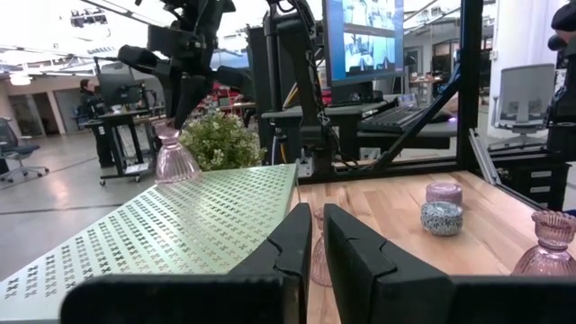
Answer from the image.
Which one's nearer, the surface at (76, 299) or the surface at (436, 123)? The surface at (76, 299)
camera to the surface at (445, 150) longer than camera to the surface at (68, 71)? No
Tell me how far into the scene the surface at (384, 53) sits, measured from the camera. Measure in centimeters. 126.5 centimetres
